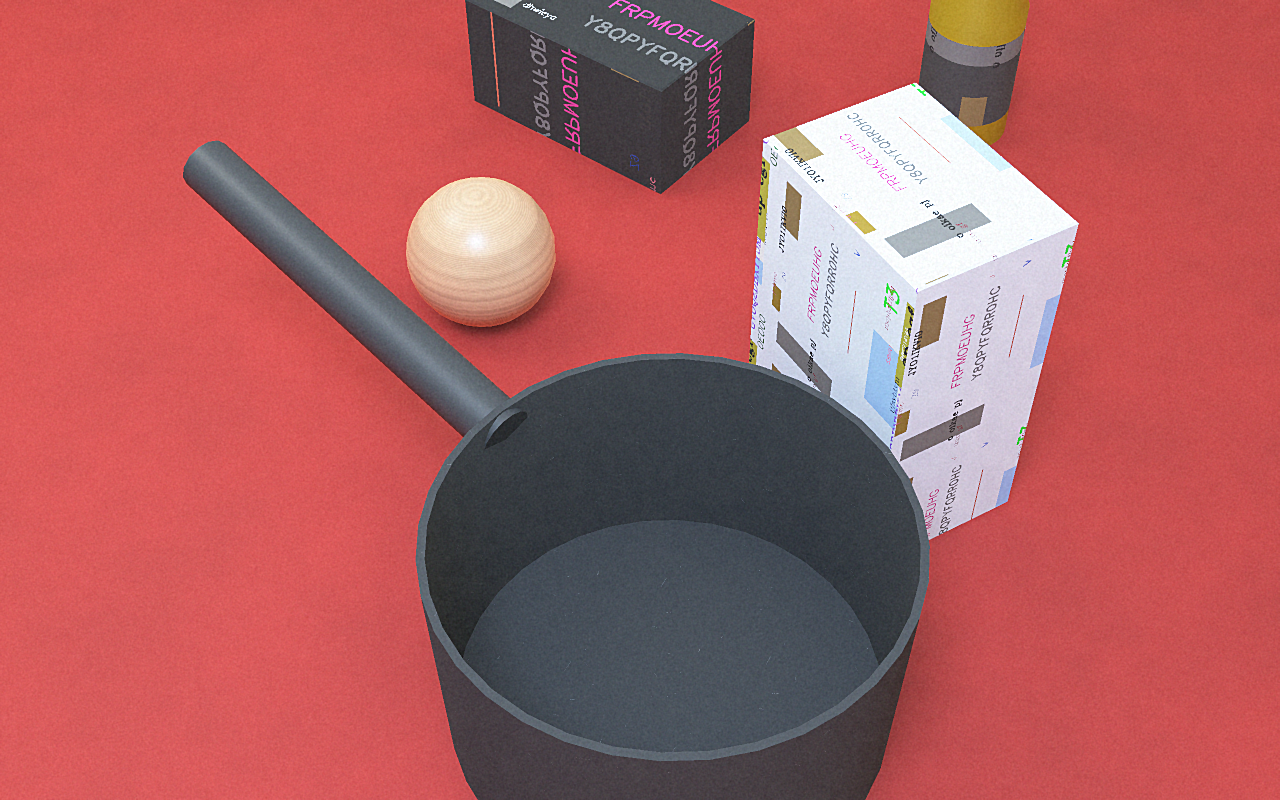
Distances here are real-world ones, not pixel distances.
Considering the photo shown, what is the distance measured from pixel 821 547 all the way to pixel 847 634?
0.114ft

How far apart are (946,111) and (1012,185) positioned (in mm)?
46

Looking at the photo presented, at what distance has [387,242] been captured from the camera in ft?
2.558

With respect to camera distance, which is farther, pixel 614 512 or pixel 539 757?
pixel 614 512

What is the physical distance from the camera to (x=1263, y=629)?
0.625m

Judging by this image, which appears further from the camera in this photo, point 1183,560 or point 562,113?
point 562,113

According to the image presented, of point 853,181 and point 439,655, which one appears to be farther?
point 853,181

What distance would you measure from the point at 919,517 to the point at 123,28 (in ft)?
1.906

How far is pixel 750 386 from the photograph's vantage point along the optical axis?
59.5 centimetres

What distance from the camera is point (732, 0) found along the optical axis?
0.920 m

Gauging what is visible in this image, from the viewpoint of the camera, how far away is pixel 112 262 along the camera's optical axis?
771 millimetres

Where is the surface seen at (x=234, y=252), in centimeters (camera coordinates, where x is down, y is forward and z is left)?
(-7.1, 77.5, 19.4)

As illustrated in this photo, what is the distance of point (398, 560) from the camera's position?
649 mm

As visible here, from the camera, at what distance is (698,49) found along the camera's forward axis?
779 mm

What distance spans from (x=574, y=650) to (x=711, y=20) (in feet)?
1.116

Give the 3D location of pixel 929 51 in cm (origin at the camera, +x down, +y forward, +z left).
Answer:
(-17.3, 80.2, -14.4)

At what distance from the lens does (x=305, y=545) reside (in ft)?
2.147

